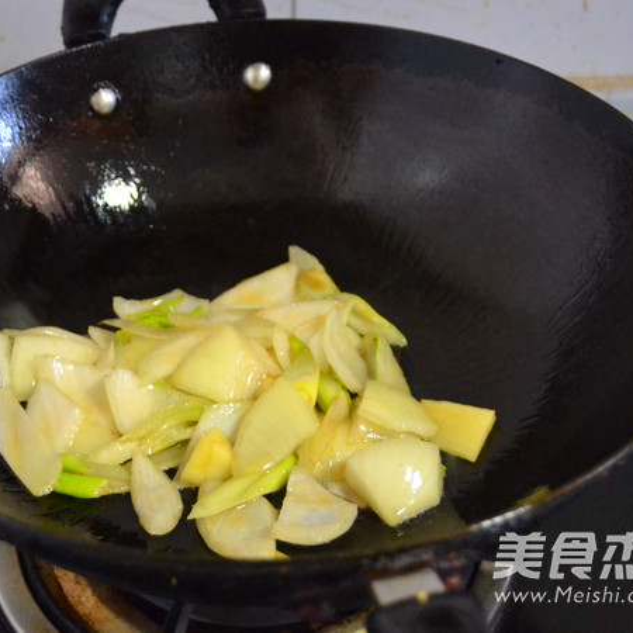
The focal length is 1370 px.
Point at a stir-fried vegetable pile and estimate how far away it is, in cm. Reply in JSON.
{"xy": [228, 411], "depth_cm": 48.9}
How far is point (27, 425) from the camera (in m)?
0.48
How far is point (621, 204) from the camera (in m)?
0.51
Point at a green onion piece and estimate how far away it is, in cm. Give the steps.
Pixel: (242, 490)
Opposite edges: (189, 515), (296, 462)
Span in the image = √((296 - 189)² + (515 - 462)²) = 119 px
Real span ≈ 4.0 cm
Depth = focal length × real span / span in the image = 1370 × 4.0 / 119 = 46.1 cm
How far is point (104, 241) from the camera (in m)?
0.57
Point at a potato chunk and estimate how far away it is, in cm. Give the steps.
Pixel: (397, 477)
Opposite edges: (345, 474), (442, 480)
Span in the image = √((442 - 345)² + (480 - 474)²) = 97 px
Real span ≈ 3.3 cm
Depth = focal length × real span / span in the image = 1370 × 3.3 / 97 = 46.6 cm
